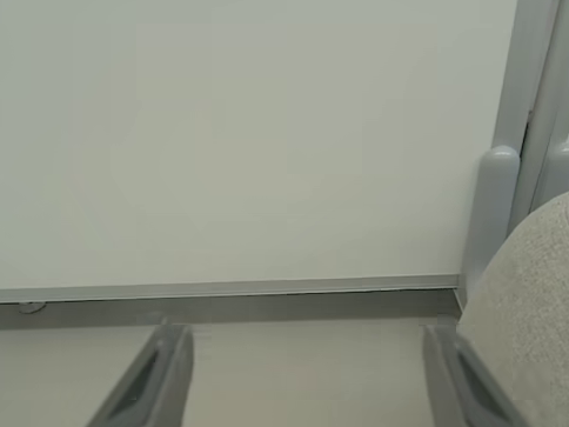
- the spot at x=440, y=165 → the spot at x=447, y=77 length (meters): 0.09
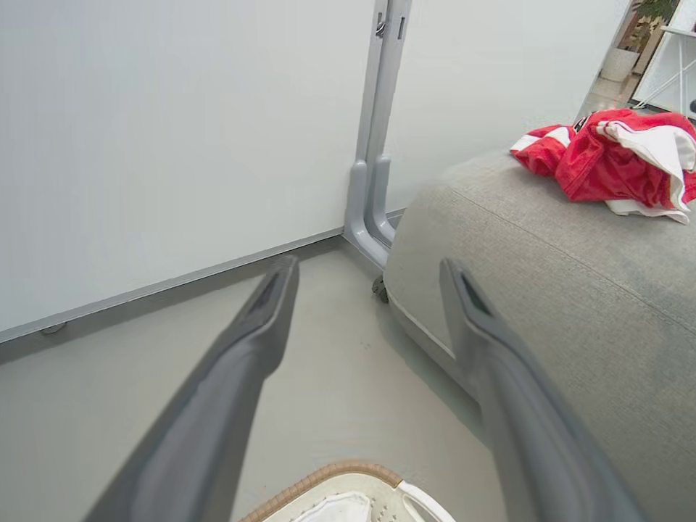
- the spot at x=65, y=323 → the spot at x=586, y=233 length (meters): 0.84
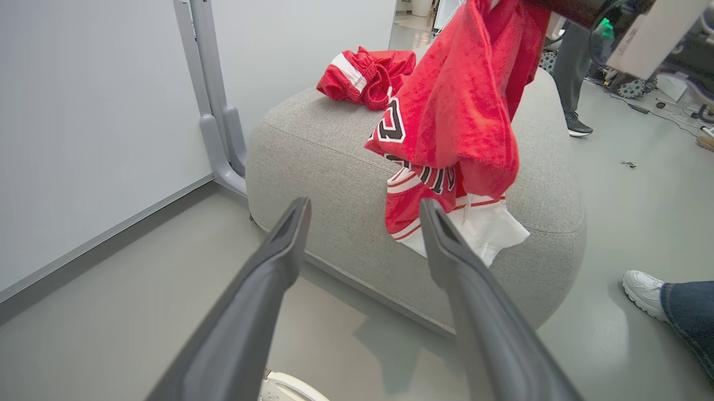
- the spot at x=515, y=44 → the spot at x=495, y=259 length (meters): 0.25
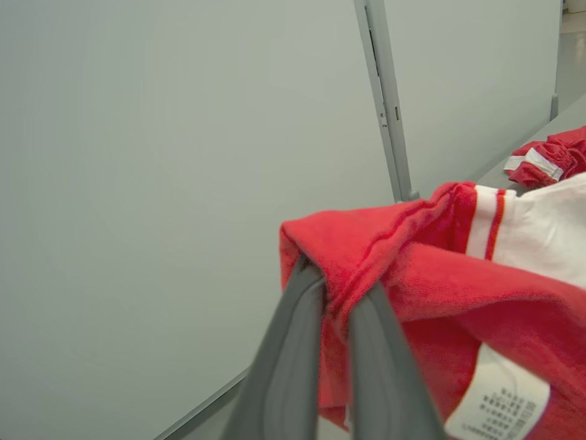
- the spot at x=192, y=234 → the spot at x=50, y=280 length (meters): 0.25
